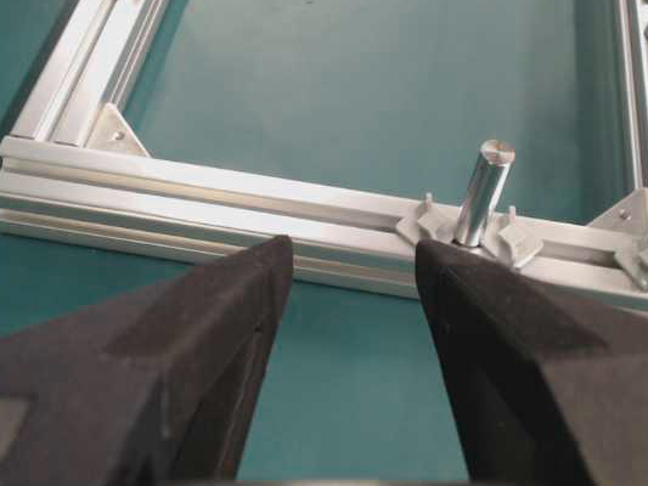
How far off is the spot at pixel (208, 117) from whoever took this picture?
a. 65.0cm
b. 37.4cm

b

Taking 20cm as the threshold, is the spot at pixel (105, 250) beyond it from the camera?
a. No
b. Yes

b

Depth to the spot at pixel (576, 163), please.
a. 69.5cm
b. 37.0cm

b

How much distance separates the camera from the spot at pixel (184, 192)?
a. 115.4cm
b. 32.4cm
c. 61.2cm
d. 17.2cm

b

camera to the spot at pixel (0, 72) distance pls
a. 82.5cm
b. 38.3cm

b

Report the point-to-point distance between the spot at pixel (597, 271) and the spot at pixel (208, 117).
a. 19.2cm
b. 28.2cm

a

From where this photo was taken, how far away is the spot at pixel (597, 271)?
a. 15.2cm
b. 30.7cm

b

